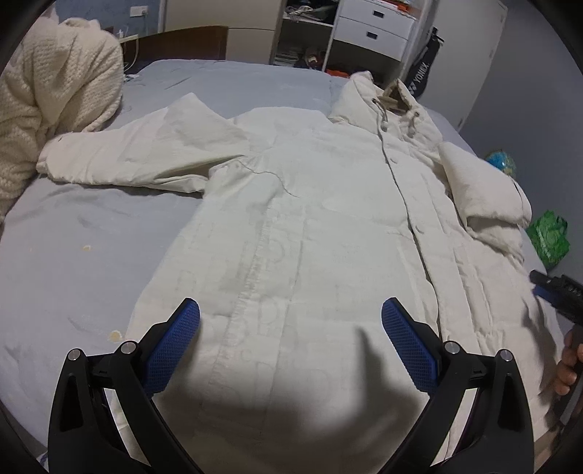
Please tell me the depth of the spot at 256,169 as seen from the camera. 23.1 cm
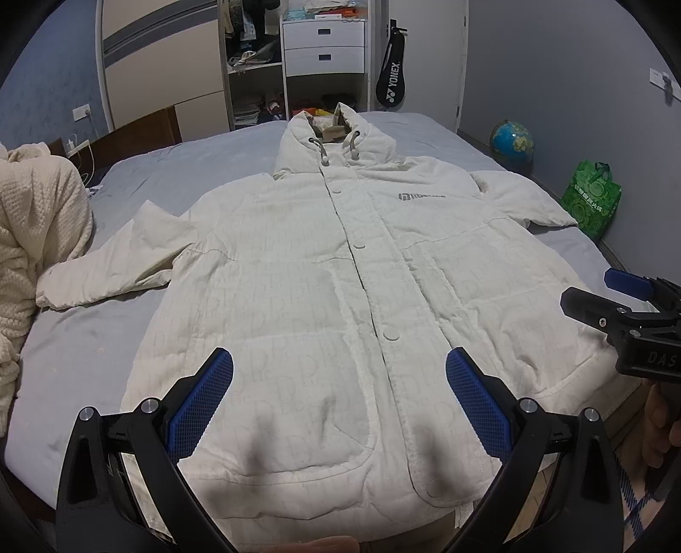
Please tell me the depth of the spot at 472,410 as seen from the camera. 8.1 cm
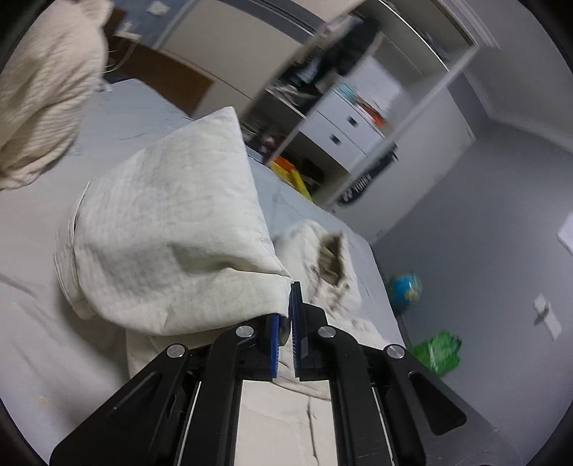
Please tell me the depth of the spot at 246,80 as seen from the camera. 117.4 cm
